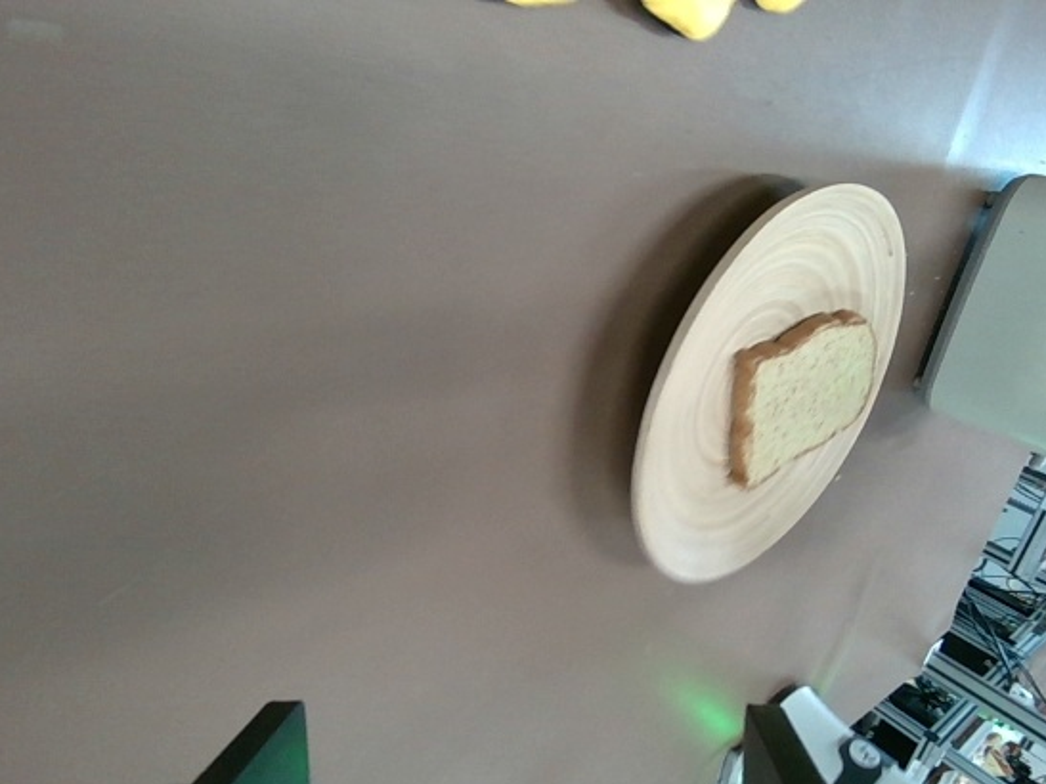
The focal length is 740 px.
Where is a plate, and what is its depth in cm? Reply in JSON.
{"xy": [708, 509], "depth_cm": 55.5}
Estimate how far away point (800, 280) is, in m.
0.506
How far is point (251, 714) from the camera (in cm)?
37.7
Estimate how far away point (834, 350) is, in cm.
55.0
